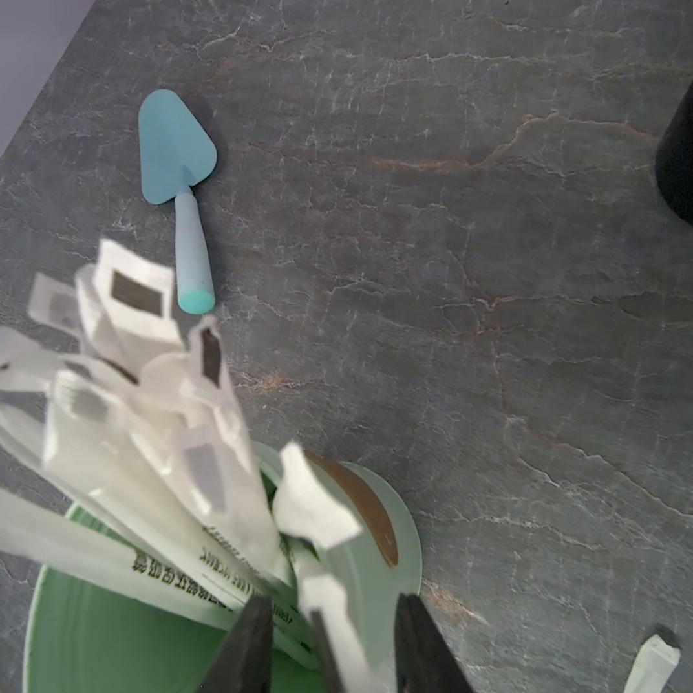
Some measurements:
[request] Based on the wrist camera, what up or down move of the end effector aligns it with the pale blue trowel?
Options: 0.086 m down | 0.086 m up
[reply] 0.086 m up
[request] Based on the wrist camera, what up or down move of the end effector aligns it with the mint-green cup?
Options: 0.067 m up | 0.067 m down
[reply] 0.067 m down
[request] How far forward must the end effector still travel before its fingertips draw level with the pale blue trowel?
Options: 0.343 m | 0.175 m | 0.673 m | 0.089 m
[reply] 0.343 m
[request] How far does the hand have to reach forward to get level with the mint-green cup?
Options: 0.018 m | 0.035 m | 0.067 m
[reply] 0.035 m
[request] Is the mint-green cup on the gripper's right or left side?
Options: left | right
[reply] left
[request] How far apart sideways are the gripper tips and the pale blue trowel, and in what direction?
Options: 0.131 m right | 0.131 m left
[reply] 0.131 m left
